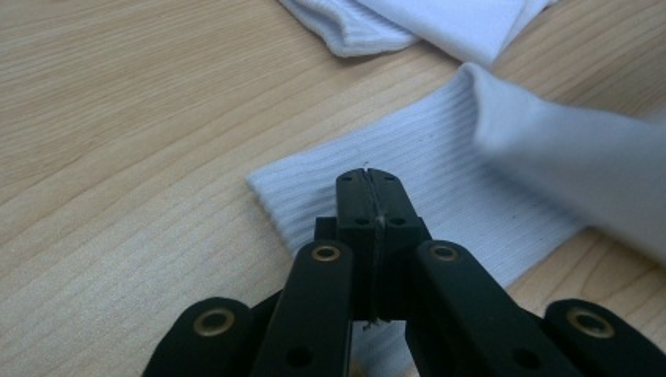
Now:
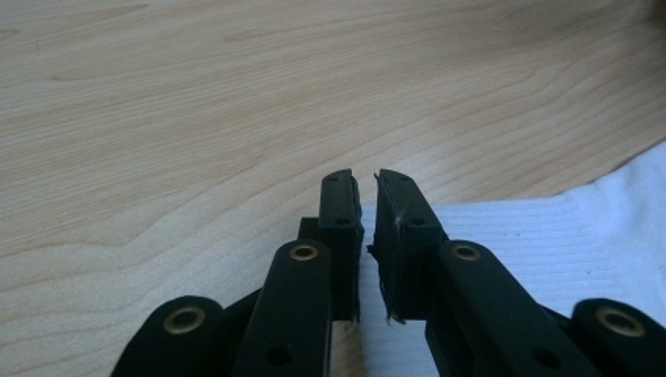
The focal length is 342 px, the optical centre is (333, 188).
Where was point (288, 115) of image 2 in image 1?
[130, 89]
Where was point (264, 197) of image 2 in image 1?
[93, 195]
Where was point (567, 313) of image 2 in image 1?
hidden
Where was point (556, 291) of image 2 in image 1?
hidden
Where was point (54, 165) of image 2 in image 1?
out of view
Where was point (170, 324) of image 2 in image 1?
on the gripper
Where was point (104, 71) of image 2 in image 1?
out of view
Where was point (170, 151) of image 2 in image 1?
out of view
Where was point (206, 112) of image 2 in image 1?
[20, 95]
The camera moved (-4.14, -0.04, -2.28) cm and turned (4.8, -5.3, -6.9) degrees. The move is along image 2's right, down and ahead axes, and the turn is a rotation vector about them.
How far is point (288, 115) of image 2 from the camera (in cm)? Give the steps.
Same point in image 1: (130, 89)
Lens distortion: small
Corrected for the turn = (130, 89) rotated by (-4.8, 5.3, 6.9) degrees = (185, 103)
Parallax in x = 185 − 288 = -103 px
Pixels from centre = 185 − 333 = -148 px
Depth = (focal length × move right − pixels from centre × move ahead) ÷ parallax = (342 × (-4.14) − (-148) × (-2.28)) ÷ (-103) = (-1415.88 − 337.44) ÷ (-103) = -1753.32 ÷ (-103) = 17.0 cm
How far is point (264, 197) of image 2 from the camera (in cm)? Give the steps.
Same point in image 1: (93, 195)
Lens distortion: small
Corrected for the turn = (93, 195) rotated by (-4.8, 5.3, 6.9) degrees = (136, 197)
Parallax in x = 136 − 264 = -128 px
Pixels from centre = 136 − 333 = -197 px
Depth = (focal length × move right − pixels from centre × move ahead) ÷ parallax = (342 × (-4.14) − (-197) × (-2.28)) ÷ (-128) = (-1415.88 − 449.16) ÷ (-128) = -1865.04 ÷ (-128) = 14.6 cm
